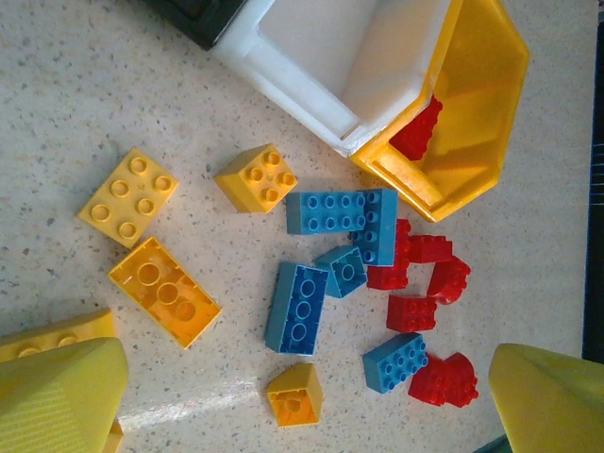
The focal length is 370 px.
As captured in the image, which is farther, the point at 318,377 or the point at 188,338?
the point at 318,377

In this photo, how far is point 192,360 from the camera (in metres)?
0.242

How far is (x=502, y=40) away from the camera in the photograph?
0.327 metres

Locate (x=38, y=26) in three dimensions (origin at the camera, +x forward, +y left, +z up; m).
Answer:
(0.190, 0.138, 0.104)

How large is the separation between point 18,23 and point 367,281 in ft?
0.962

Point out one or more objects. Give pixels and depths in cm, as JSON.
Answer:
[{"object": "yellow wedge brick", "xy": [293, 394], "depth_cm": 26.6}]

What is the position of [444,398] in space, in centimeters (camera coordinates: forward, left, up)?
(37.1, -14.6, -17.6)

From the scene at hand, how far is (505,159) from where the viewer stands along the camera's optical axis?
477mm

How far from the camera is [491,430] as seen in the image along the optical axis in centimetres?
47.0

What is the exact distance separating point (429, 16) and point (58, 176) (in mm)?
267

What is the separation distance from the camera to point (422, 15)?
271 millimetres

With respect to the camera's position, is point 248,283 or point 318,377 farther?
point 318,377

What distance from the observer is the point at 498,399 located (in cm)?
9.0

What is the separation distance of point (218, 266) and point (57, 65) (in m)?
0.147

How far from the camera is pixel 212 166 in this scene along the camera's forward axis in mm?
247

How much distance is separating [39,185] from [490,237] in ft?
1.512

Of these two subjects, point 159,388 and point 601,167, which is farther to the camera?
point 601,167

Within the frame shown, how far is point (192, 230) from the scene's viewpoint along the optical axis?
0.240 meters
